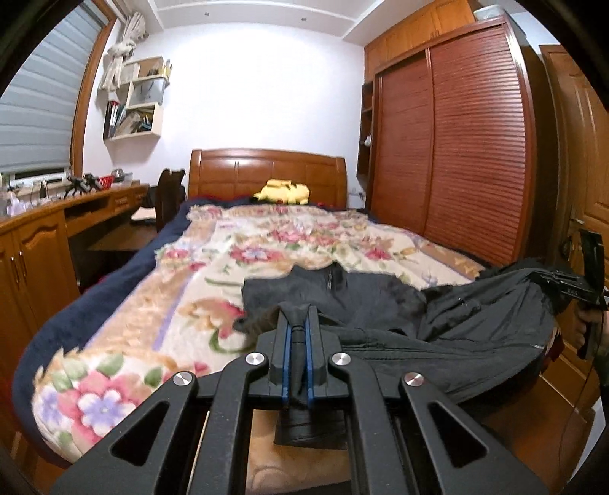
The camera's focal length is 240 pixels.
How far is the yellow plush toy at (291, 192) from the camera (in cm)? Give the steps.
Actual size: about 37.6 cm
Edge pixels: (262, 188), (309, 195)
Apparent size = sqrt((309 - 262)^2 + (195 - 188)^2) = 48 px
Depth = focal length * actual size / apparent size = 240 * 37.6 / 48 = 188.0 cm
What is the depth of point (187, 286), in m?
0.59
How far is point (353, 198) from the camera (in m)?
2.27
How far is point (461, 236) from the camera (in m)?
1.01
